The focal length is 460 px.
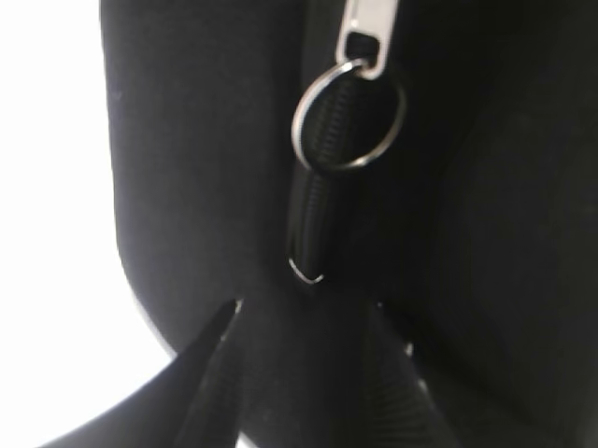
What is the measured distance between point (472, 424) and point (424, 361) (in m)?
0.019

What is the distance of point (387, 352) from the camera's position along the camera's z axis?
0.317ft

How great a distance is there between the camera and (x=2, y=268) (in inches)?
7.26

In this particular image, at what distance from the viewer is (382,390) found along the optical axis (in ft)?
0.331

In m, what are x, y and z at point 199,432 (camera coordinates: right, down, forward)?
(-0.016, 0.034, 0.071)

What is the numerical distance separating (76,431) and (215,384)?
26 millimetres

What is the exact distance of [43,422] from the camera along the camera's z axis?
15.0 cm

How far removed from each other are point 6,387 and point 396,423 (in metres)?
0.135

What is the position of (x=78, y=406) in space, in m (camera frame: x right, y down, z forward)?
(-0.075, 0.066, 0.155)

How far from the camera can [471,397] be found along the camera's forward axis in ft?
0.250

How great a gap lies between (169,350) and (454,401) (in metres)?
0.122

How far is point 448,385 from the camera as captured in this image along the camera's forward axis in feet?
0.260

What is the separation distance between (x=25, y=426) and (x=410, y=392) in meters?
0.132

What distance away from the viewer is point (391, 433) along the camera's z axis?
0.095 metres

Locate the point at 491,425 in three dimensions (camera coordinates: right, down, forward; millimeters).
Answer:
(28, 31, 68)

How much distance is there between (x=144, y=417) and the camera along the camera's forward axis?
0.224ft

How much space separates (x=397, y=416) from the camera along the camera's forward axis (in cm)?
9.0
